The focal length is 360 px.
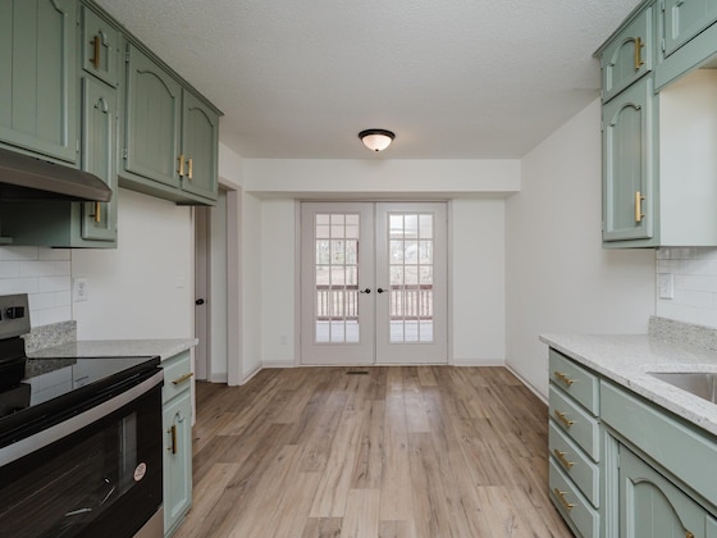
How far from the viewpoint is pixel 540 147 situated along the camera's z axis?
3281mm

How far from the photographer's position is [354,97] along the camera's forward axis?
2447 millimetres

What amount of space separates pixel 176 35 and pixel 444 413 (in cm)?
315

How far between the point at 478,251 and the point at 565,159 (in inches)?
66.0

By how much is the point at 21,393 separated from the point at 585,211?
3.12m

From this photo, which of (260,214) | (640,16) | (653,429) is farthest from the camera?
(260,214)

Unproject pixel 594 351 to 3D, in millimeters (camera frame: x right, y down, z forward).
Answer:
(1041, 363, 1517)

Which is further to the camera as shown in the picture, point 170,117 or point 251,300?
point 251,300

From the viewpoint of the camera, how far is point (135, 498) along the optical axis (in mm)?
1410

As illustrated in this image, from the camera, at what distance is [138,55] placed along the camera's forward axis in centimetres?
191

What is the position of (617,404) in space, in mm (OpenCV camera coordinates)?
(954, 496, 1262)

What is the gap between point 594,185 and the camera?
242 centimetres

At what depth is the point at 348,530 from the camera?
1.76m

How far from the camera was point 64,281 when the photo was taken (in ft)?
6.31

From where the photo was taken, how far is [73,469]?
1.18 m

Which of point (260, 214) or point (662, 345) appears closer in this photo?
point (662, 345)

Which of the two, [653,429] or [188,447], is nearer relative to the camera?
[653,429]

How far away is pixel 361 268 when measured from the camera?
4.49 meters

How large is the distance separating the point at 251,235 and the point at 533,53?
325cm

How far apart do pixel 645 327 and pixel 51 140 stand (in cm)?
294

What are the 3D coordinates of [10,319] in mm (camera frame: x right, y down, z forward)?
(-1429, 209, 1573)

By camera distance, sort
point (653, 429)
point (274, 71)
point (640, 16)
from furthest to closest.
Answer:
point (274, 71), point (640, 16), point (653, 429)

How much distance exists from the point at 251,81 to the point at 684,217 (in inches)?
94.7
